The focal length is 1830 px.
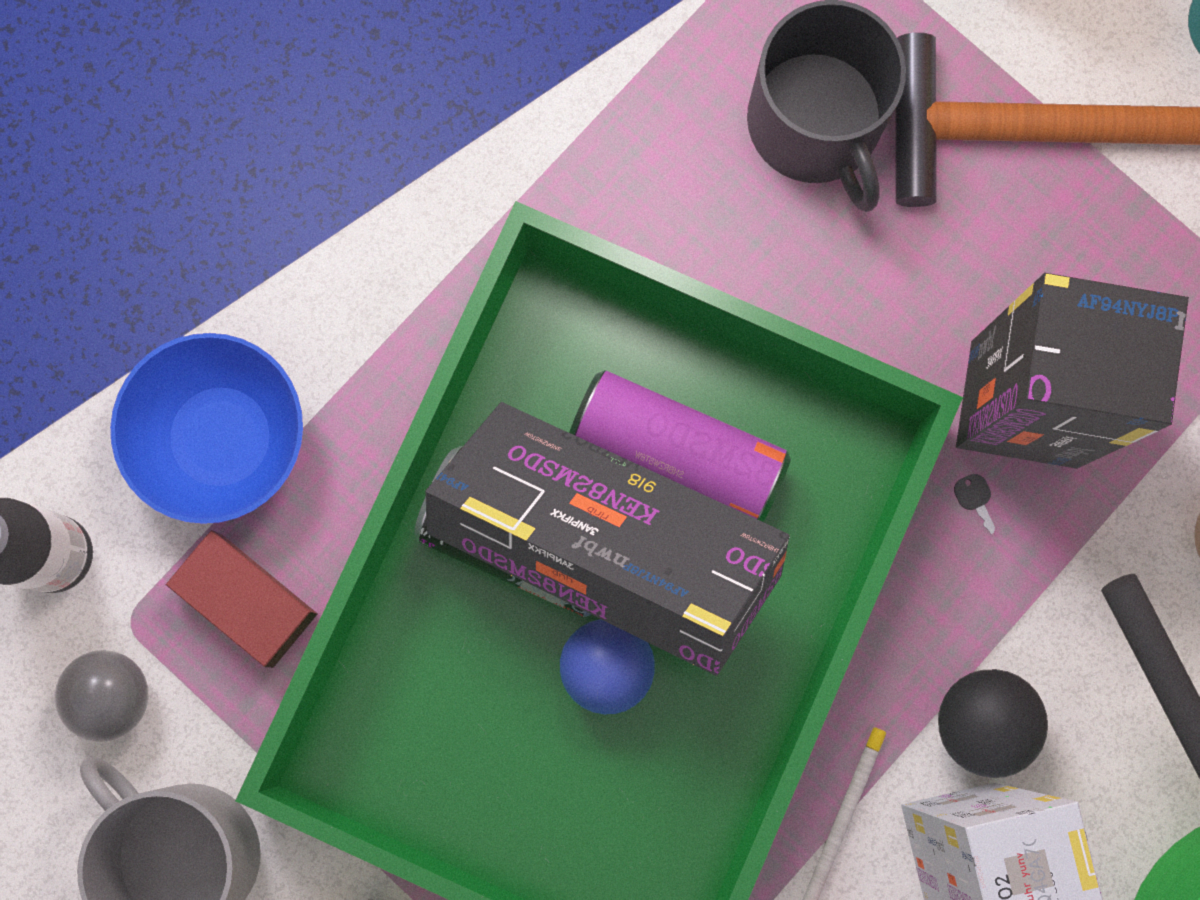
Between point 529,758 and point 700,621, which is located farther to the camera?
point 529,758

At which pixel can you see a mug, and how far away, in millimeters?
(827,94), 1216 millimeters

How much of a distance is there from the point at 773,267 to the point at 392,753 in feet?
1.31

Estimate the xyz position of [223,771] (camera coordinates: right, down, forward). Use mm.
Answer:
(-239, 204, 1163)

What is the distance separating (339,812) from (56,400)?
0.93 m

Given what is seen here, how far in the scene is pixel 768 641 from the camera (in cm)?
117.0

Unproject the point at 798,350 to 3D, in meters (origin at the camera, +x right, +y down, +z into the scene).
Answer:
(0.124, -0.062, 1.142)

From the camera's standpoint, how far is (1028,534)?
3.879ft

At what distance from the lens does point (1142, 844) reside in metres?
1.16

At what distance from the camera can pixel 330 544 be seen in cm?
118.0

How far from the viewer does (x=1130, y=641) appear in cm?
104.4

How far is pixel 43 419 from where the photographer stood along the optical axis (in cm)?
193.4

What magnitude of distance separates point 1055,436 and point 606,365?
290 mm

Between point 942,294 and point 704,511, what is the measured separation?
24.5 centimetres

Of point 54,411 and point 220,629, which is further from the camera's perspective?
point 54,411

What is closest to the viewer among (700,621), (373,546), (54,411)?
(700,621)

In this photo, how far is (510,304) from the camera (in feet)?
3.93

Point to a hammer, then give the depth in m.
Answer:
[1008,123], 1.193 m

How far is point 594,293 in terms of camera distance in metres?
1.20
